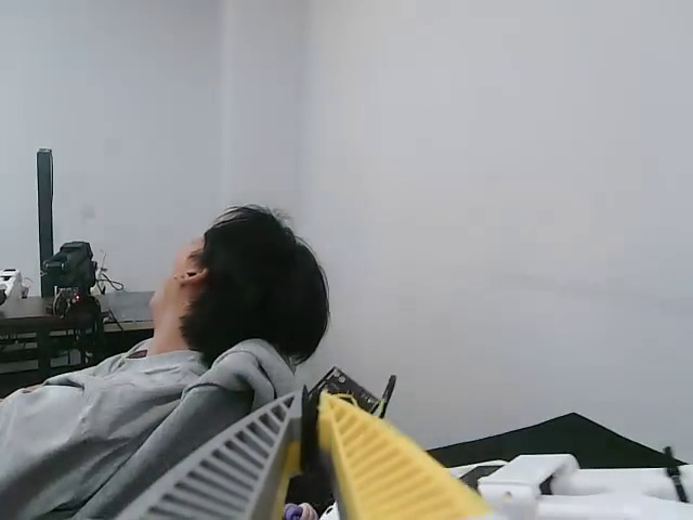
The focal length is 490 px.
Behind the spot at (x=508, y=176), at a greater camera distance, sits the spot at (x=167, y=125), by 0.97 metres.
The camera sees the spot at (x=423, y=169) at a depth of 1.28 metres.
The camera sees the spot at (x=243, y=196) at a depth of 2.03 metres.
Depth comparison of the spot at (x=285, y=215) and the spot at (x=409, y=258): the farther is the spot at (x=285, y=215).
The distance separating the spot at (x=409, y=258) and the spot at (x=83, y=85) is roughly 1.47 metres.
